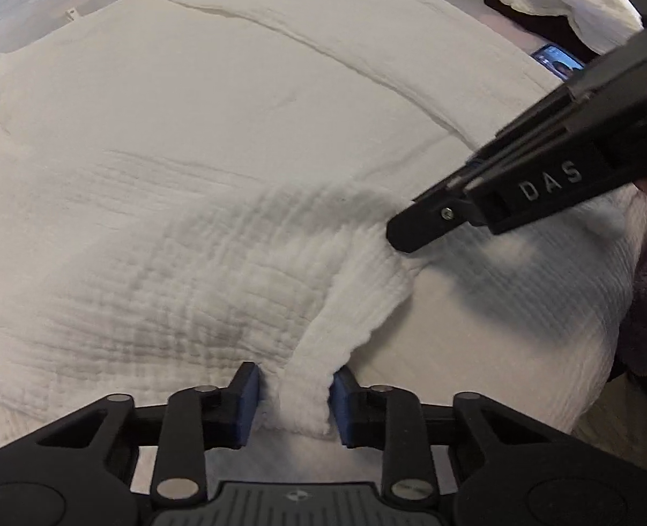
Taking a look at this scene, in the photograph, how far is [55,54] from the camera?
11.20 inches

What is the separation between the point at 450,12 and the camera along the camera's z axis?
302 millimetres

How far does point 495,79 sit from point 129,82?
28.0 centimetres

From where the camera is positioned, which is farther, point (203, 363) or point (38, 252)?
point (38, 252)

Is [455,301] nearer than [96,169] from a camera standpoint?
Yes

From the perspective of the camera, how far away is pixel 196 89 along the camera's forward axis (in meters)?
0.249

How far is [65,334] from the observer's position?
0.128 m

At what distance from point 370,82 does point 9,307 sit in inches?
10.04

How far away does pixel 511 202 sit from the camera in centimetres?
10.7

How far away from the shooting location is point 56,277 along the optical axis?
13.7cm

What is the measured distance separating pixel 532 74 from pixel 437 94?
0.105 m

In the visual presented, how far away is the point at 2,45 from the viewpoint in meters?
0.323

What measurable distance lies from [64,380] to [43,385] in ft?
0.036

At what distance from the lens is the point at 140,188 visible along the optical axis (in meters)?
0.203

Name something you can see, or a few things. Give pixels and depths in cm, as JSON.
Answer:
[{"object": "plain white crinkle-textured garment", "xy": [166, 144], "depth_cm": 22.2}]

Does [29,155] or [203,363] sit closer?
[203,363]

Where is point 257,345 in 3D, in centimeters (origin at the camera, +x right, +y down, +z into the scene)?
(-2.5, 3.1, 15.0)

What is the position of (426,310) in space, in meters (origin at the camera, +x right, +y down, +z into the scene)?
(0.049, 0.022, 0.183)
